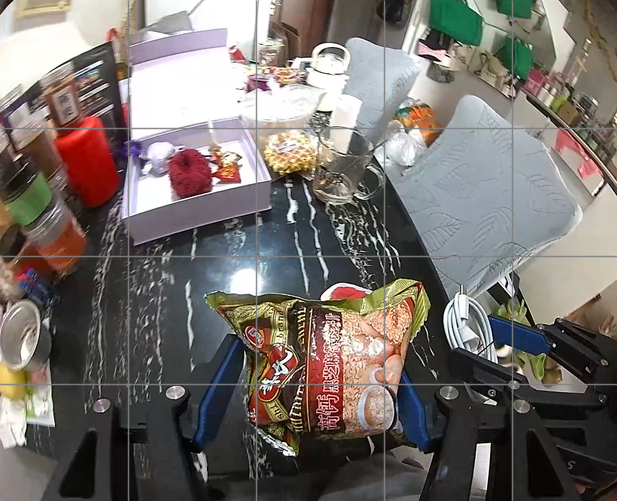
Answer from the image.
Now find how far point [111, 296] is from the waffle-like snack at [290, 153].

36.6 centimeters.

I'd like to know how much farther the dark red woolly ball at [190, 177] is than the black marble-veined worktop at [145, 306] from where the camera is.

7.9 centimeters.

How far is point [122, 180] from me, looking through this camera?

42.3 centimeters.

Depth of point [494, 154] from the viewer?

49.8 centimeters.

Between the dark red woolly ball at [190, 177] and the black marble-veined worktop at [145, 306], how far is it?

20.3 centimeters.

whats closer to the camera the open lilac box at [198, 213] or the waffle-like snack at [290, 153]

The open lilac box.

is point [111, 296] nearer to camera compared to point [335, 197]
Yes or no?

Yes.

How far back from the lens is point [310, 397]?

8.2 centimeters.

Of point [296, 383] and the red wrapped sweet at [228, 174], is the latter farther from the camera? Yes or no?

Yes.

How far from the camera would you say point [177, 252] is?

34.8 centimeters.

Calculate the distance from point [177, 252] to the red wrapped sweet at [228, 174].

15.9 centimeters.

